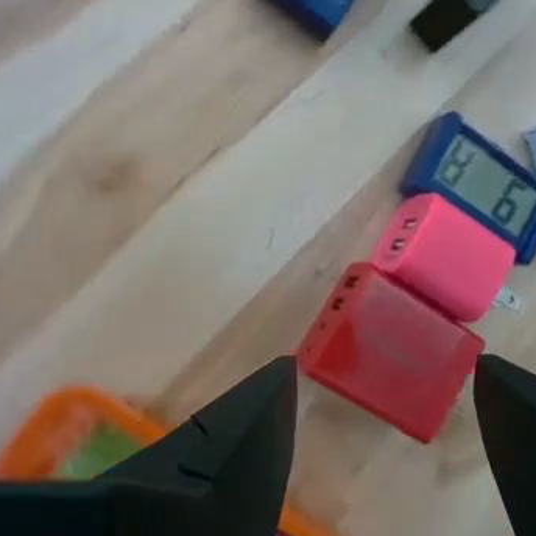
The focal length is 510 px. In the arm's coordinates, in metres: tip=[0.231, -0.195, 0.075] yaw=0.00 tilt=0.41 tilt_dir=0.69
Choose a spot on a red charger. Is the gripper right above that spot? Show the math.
Red charger: at (438, 251)
Spot straight below the gripper: (302, 317)
Error right in the image ≈ 0.041 m
Error up in the image ≈ 0.024 m
Image right, in the arm's axes = (cos(yaw), sin(yaw)) = (cos(0.00), sin(0.00)) = (1.000, 0.000)
Image up, in the arm's axes = (-sin(yaw), cos(yaw)) = (0.000, 1.000)
Move = error right · image right + error up · image up = 0.041 · (1.000, 0.000) + 0.024 · (0.000, 1.000) = (0.041, 0.024) m
Goal = tip + move = (0.231, -0.195) + (0.041, 0.024) = (0.272, -0.171) m
Length of the move = √(0.041² + 0.024²) = 0.048 m
Lined up (within 0.02 m)? 0.048 ≥ 0.02, so no
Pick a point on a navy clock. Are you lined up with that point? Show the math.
Navy clock: at (461, 170)
Spot straight below the gripper: (302, 317)
Error right in the image ≈ 0.061 m
Error up in the image ≈ 0.055 m
Image right, in the arm's axes = (cos(yaw), sin(yaw)) = (cos(0.00), sin(0.00)) = (1.000, 0.000)
Image up, in the arm's axes = (-sin(yaw), cos(yaw)) = (0.000, 1.000)
Move = error right · image right + error up · image up = 0.061 · (1.000, 0.000) + 0.055 · (0.000, 1.000) = (0.061, 0.055) m
Goal = tip + move = (0.231, -0.195) + (0.061, 0.055) = (0.292, -0.140) m
Length of the move = √(0.061² + 0.055²) = 0.082 m
Lined up (within 0.02 m)? 0.082 ≥ 0.02, so no
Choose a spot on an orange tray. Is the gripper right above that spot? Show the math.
Orange tray: at (78, 407)
Spot straight below the gripper: (302, 317)
Error right in the image ≈ -0.076 m
Error up in the image ≈ -0.025 m
Image right, in the arm's axes = (cos(yaw), sin(yaw)) = (cos(0.00), sin(0.00)) = (1.000, 0.000)
Image up, in the arm's axes = (-sin(yaw), cos(yaw)) = (0.000, 1.000)
Move = error right · image right + error up · image up = -0.076 · (1.000, 0.000) + (-0.025) · (0.000, 1.000) = (-0.076, -0.025) m
Goal = tip + move = (0.231, -0.195) + (-0.076, -0.025) = (0.155, -0.220) m
Length of the move = √((-0.076)² + (-0.025)²) = 0.080 m
Lined up (within 0.02 m)? 0.080 ≥ 0.02, so no
